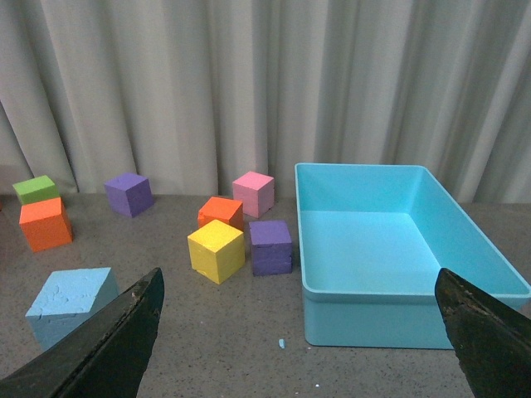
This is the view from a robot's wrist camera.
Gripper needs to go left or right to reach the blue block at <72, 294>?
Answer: left
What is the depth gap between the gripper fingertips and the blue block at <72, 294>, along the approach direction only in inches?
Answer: 6.4
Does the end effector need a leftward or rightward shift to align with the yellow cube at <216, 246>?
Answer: left
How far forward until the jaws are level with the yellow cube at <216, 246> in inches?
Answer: 11.7
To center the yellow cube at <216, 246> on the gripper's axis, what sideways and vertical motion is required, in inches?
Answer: left: 3.1, down: 8.5
